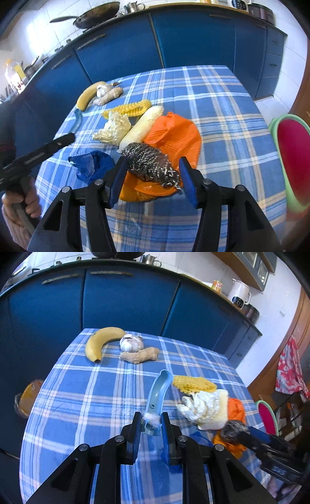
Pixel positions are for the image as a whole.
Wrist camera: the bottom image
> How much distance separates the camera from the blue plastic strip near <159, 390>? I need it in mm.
152
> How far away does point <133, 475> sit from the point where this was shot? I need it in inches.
4.5
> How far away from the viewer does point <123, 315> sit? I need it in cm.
42.7
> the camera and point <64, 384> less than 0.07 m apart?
no
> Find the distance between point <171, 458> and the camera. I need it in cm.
6.3
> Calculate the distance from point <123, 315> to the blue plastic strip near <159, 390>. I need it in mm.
420
